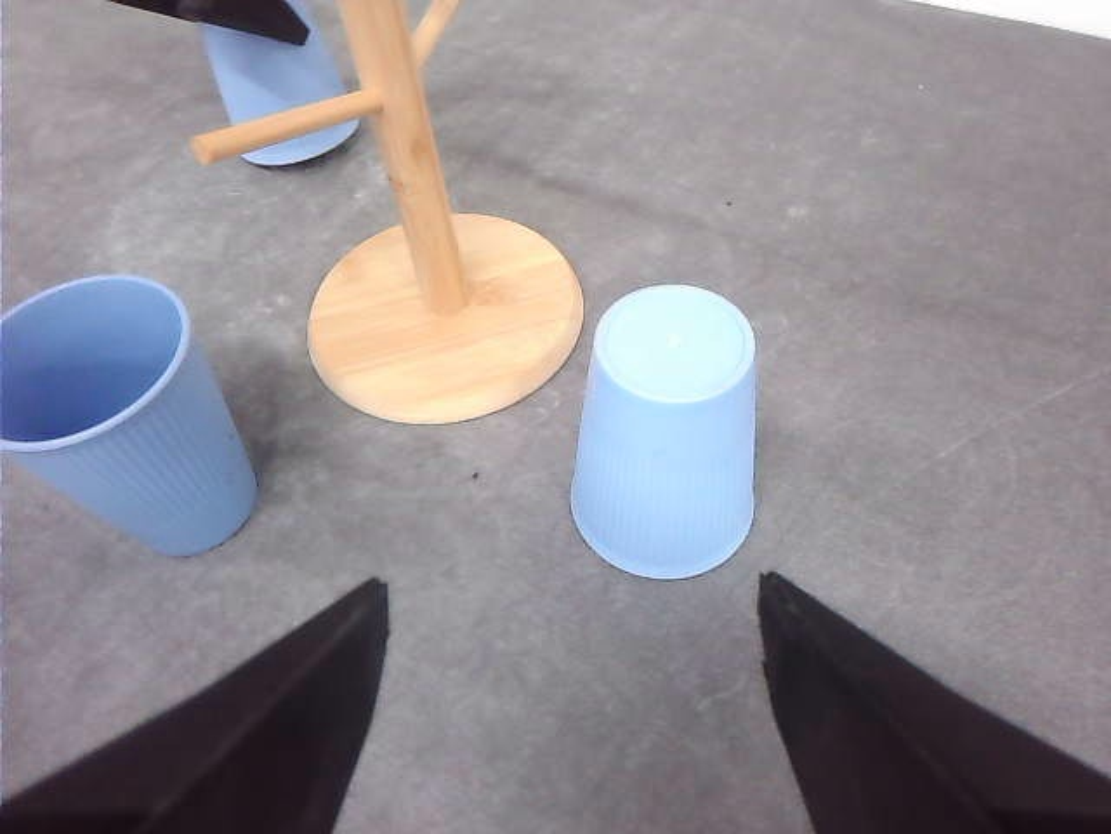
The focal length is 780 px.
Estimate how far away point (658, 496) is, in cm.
29.9
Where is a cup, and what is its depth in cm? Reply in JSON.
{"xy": [141, 450], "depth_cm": 28.9}
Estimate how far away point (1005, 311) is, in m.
0.422
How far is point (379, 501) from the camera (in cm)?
37.1
